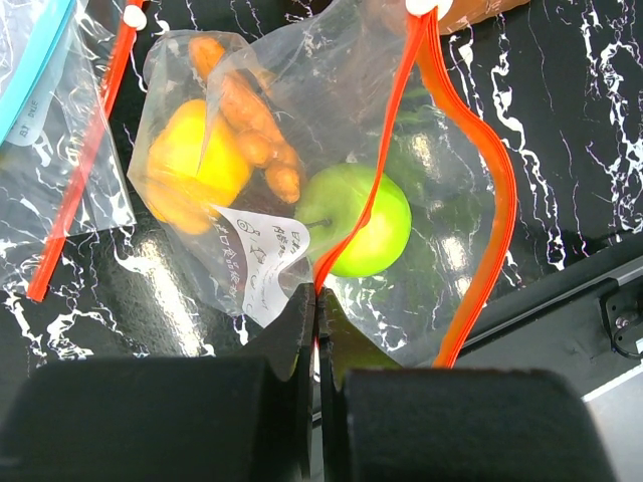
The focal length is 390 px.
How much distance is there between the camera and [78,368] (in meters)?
0.03

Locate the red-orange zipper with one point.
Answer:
(504, 189)

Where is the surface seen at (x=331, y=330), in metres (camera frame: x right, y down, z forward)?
(0.002, 0.022, 0.101)

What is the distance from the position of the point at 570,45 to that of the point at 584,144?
105 mm

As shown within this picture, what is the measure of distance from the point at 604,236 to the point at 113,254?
1.701ft

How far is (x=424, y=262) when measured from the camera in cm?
39.9

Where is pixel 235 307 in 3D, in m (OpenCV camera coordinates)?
(-0.080, 0.057, 0.357)

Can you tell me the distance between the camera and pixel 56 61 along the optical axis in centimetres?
29.4

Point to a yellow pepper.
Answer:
(191, 166)

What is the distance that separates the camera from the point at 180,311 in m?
0.35

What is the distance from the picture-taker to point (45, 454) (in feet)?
0.10

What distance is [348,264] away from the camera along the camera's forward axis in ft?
0.87

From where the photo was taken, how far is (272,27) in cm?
33.9

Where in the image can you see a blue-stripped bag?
(30,70)

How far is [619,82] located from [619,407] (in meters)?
0.39

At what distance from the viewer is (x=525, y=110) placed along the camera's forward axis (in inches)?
15.98

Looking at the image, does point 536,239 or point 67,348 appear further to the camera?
point 536,239

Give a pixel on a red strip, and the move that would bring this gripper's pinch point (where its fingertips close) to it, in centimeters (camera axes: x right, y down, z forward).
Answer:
[80,191], offset (-19.6, -6.3, 16.9)

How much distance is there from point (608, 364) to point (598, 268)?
118mm

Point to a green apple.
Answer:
[367,226]

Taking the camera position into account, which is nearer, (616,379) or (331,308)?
(331,308)

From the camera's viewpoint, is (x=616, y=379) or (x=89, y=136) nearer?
(x=89, y=136)
